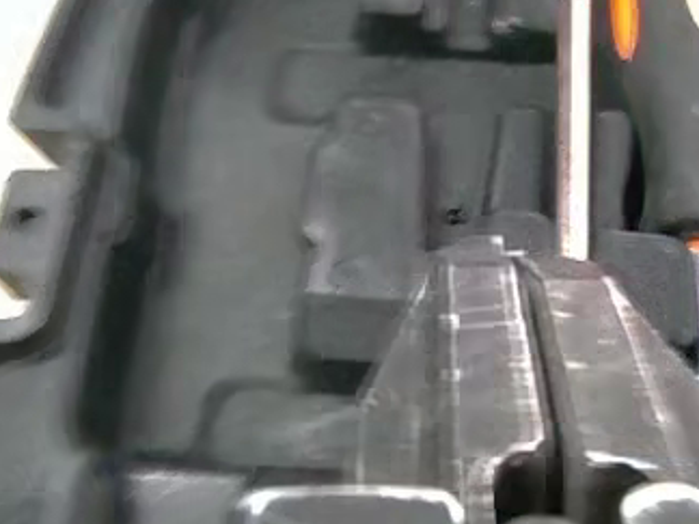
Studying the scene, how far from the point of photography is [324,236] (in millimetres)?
145

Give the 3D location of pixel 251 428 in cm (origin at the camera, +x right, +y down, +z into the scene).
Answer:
(-1.5, 2.7, 14.4)

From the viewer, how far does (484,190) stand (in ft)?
0.504

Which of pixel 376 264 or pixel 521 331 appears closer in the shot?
pixel 521 331

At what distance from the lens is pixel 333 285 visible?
0.142 meters

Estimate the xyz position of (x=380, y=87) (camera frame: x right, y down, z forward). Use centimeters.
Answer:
(0.7, -3.6, 17.4)

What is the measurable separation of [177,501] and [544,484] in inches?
3.21

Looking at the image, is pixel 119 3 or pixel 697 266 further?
pixel 119 3

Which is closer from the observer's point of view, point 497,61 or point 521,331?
point 521,331

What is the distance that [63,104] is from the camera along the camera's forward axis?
156mm

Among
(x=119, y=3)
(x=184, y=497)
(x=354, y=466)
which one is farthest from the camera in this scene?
(x=119, y=3)

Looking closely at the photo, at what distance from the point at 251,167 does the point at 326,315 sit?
4.3cm

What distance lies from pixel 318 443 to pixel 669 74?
0.090 meters

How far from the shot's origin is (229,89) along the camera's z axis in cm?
17.8

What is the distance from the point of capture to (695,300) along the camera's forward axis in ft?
0.437

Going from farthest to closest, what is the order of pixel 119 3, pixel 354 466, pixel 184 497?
1. pixel 119 3
2. pixel 184 497
3. pixel 354 466

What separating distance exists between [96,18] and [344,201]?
0.061 meters

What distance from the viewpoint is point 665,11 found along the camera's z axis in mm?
155

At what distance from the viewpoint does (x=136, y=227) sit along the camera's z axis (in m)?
0.158

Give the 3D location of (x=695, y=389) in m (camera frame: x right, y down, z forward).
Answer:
(0.029, 0.011, 0.069)

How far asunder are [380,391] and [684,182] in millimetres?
91

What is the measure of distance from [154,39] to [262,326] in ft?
0.207

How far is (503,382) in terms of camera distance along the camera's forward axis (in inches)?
2.77
